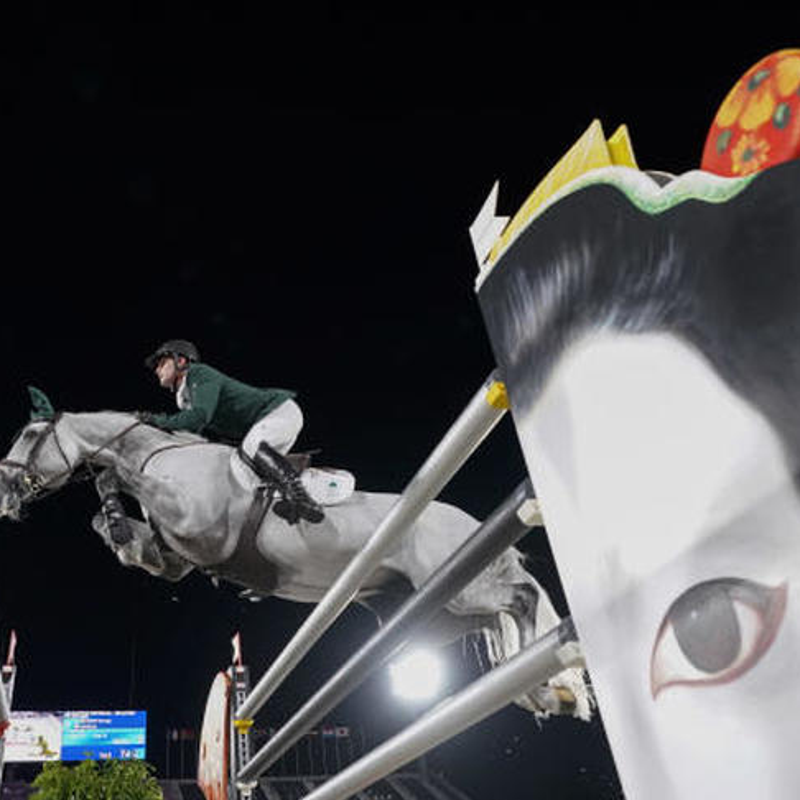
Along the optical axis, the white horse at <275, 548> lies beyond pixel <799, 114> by 2.56 metres.
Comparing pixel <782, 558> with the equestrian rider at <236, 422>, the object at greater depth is the equestrian rider at <236, 422>.
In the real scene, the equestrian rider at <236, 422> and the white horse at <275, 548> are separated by 0.85 metres, point to point.
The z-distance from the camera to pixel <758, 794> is 1.48 metres.
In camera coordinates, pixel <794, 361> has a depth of 1.49 metres.
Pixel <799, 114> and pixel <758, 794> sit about 1.08 metres from each other.
